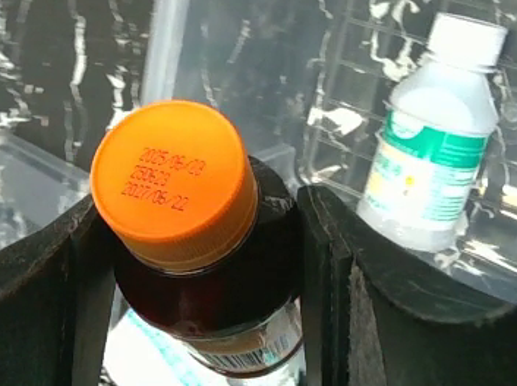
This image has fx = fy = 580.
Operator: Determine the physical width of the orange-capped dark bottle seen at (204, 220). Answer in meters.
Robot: roughly 0.041 m
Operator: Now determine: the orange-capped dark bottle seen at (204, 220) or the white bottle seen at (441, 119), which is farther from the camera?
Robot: the white bottle
